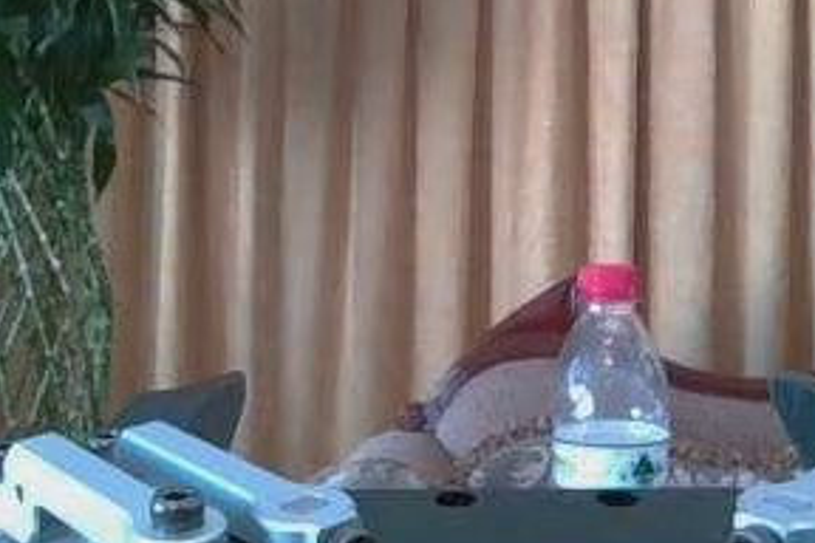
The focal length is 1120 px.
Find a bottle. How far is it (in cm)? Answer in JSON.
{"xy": [609, 419], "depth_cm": 57.3}
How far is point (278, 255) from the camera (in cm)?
265.1
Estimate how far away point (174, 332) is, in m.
2.65
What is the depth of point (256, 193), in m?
2.64
